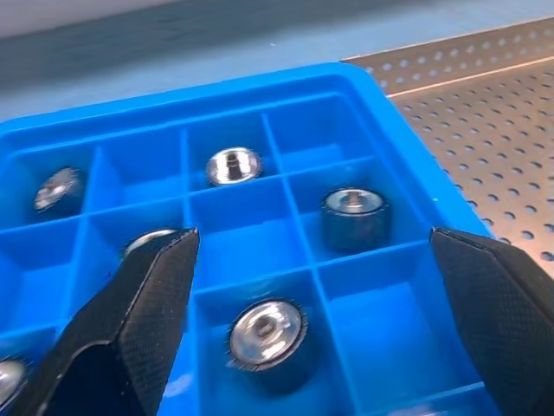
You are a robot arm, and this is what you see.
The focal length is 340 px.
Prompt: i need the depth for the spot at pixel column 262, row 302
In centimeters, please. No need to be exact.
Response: Looks like 14 cm.

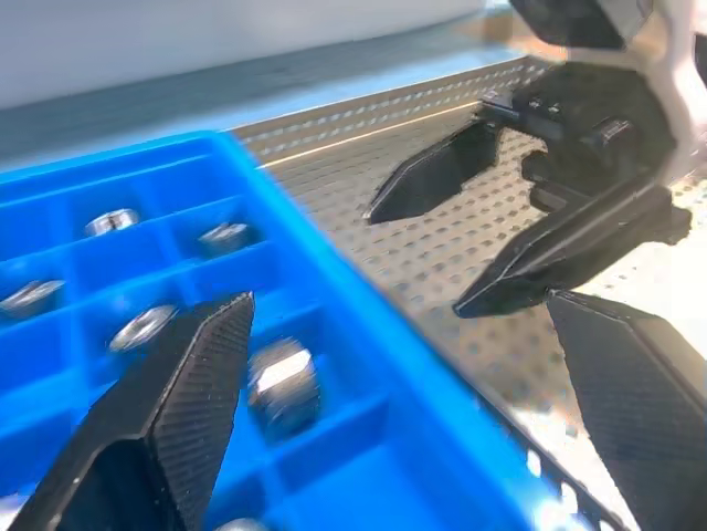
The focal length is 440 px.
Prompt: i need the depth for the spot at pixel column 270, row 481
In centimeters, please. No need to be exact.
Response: Looks like 15 cm.

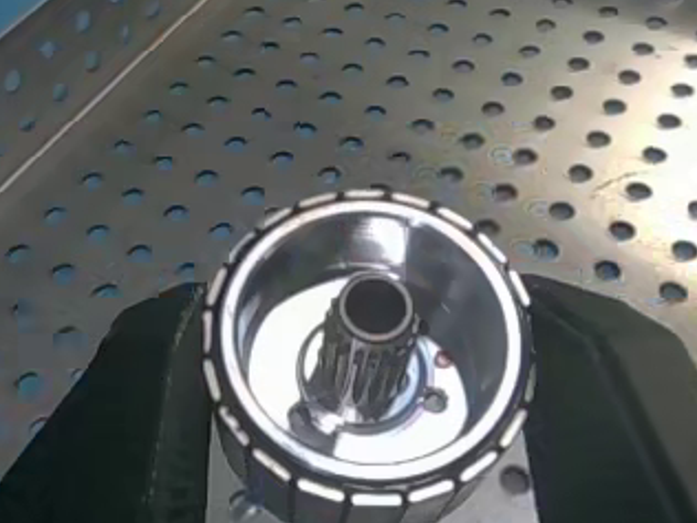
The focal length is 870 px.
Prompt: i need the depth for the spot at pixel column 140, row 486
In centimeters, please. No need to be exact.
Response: Looks like 7 cm.

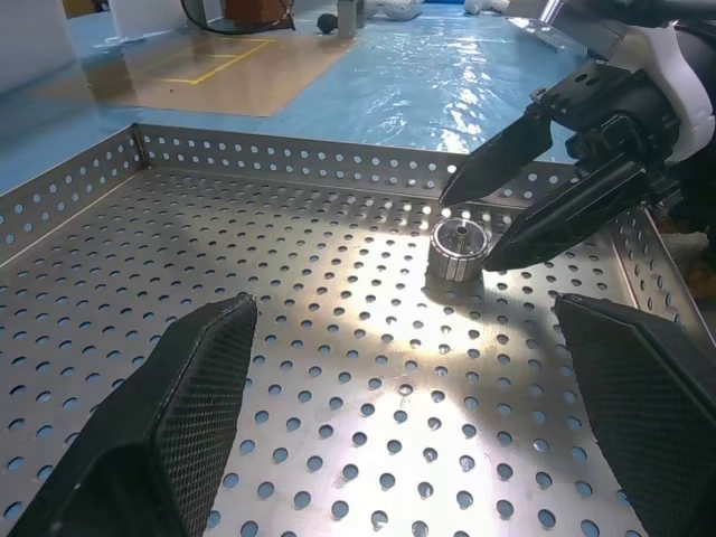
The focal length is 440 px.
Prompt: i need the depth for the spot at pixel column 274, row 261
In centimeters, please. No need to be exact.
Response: Looks like 28 cm.

